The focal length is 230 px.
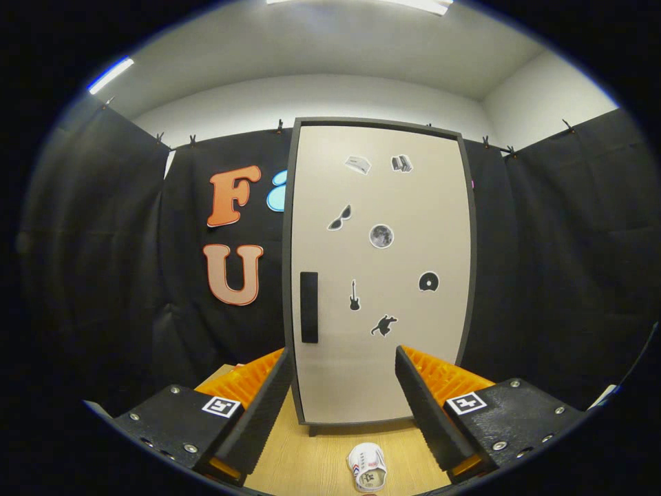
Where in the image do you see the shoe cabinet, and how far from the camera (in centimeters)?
(381, 275), 39.2 centimeters

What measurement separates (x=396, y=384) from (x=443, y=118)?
5.998ft

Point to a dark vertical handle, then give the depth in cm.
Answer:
(308, 307), 37.0 cm

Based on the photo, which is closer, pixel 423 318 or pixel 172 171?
pixel 423 318

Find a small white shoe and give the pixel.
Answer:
(366, 468)

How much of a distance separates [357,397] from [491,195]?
1.294m

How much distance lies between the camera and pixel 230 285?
0.968m

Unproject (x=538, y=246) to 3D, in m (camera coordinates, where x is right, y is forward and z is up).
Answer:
(0.963, 0.716, 0.021)

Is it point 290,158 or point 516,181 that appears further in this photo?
point 516,181

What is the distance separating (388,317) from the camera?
0.388 metres

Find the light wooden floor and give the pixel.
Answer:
(305, 454)

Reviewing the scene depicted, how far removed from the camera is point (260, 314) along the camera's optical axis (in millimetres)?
954

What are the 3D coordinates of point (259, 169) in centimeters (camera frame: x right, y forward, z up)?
(-35.3, 101.1, 44.0)

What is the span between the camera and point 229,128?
1.150 m

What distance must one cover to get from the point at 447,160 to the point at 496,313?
1046mm

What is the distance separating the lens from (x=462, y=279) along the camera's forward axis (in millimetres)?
388

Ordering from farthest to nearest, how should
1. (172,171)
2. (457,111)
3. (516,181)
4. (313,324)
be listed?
(457,111)
(172,171)
(516,181)
(313,324)

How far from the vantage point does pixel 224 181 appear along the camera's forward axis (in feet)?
3.331

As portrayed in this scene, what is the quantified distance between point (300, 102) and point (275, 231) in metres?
1.068

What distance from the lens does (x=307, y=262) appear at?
0.394 meters

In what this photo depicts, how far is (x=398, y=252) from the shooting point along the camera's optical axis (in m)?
0.394
